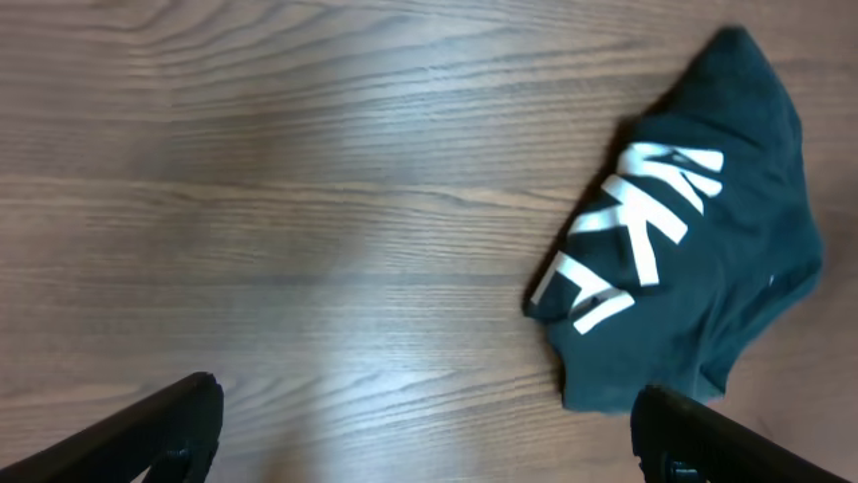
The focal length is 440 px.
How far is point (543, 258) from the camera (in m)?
0.38
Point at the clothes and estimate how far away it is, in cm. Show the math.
Position in the image: (684, 242)
Opposite edges: (562, 397), (798, 115)
Span in the image = √((798 - 562)² + (397 - 115)²) = 368 px
Actual span ≈ 29.1 cm
Depth = focal length · actual span / span in the image = 440 · 29.1 / 368 = 34.8 cm
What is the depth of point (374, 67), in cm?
30.9
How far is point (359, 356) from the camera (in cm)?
37.0
